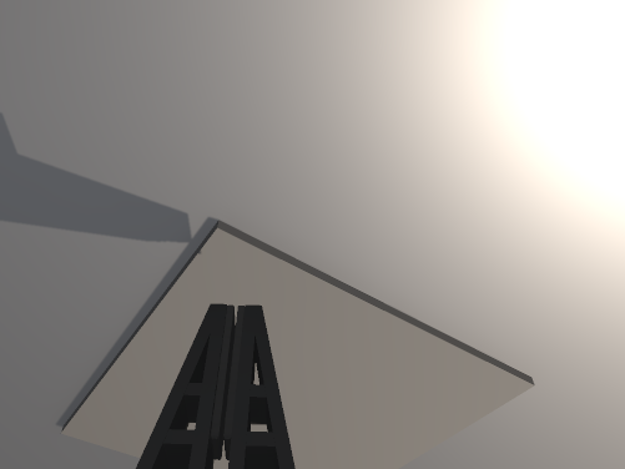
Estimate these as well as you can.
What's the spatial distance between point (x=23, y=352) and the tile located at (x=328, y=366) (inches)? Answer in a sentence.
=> The tile located at (x=328, y=366) lies at a distance from point (x=23, y=352) of about 3.5 inches.
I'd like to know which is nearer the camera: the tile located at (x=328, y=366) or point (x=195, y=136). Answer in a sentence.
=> Of the tile located at (x=328, y=366) and point (x=195, y=136), nearest the camera position is point (x=195, y=136).
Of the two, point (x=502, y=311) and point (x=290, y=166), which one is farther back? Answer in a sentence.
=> Between point (x=502, y=311) and point (x=290, y=166), the more distant from the lens is point (x=502, y=311).
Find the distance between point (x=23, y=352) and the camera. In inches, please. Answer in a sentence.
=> The depth of point (x=23, y=352) is 6.3 inches.
